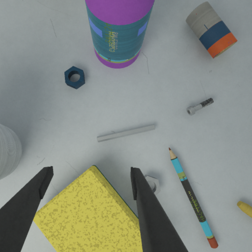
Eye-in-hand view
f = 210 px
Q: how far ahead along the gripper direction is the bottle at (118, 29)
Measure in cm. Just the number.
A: 6.9
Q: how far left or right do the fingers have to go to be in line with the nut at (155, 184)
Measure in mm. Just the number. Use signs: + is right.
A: 53
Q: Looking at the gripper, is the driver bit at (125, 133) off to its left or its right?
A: right
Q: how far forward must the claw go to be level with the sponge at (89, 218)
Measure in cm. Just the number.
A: 4.1
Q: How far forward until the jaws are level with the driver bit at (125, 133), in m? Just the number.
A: 0.101
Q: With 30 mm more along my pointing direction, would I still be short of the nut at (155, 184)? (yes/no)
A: yes
